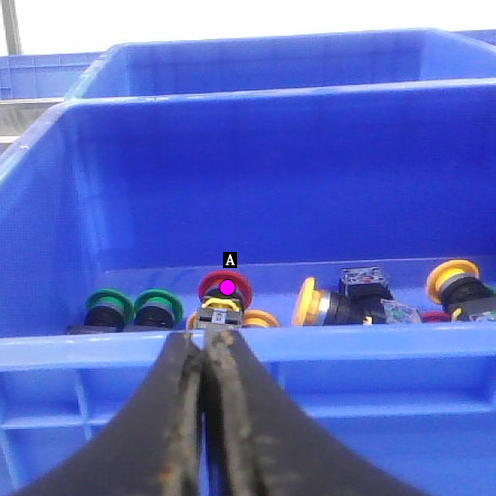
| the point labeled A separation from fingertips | 0.254m |
